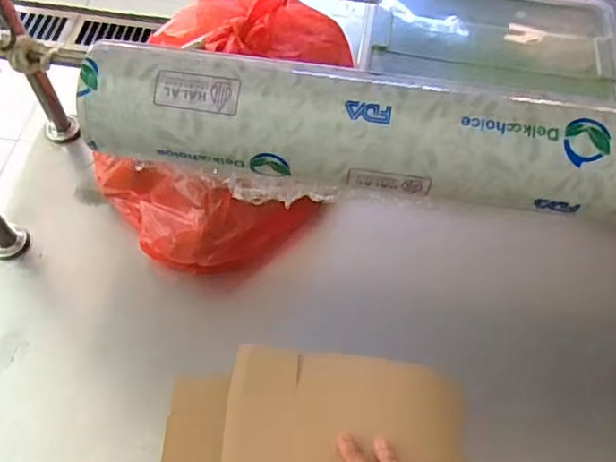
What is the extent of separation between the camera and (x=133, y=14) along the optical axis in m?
2.17

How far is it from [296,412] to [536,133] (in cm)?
33.4

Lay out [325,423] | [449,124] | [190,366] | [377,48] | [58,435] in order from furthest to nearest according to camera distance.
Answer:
[377,48] > [190,366] > [58,435] > [325,423] > [449,124]

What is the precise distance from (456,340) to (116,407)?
511 millimetres

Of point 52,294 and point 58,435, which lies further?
point 52,294

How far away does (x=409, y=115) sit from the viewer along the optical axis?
1.277 ft

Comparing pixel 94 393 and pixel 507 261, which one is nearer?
pixel 94 393

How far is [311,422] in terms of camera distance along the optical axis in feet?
1.79

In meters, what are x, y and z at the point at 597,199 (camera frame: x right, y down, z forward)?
(0.200, -0.022, 0.394)

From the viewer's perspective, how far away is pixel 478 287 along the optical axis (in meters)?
0.90

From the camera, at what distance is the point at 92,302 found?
27.94 inches

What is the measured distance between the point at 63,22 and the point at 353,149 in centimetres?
197.4

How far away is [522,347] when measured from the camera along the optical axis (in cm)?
88.7

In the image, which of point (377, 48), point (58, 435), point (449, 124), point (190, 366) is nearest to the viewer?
point (449, 124)

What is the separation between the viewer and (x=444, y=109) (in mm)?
388

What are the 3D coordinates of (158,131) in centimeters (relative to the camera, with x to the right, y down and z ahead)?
(-10.5, -7.0, 40.5)

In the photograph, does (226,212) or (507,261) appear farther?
(507,261)

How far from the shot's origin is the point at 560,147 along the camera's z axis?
382 mm

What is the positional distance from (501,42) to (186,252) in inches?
22.72

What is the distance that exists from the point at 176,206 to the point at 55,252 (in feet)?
0.60

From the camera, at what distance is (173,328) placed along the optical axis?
0.70 m

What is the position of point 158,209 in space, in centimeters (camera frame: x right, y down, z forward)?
(-17.6, -2.6, 67.9)

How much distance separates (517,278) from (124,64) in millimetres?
704
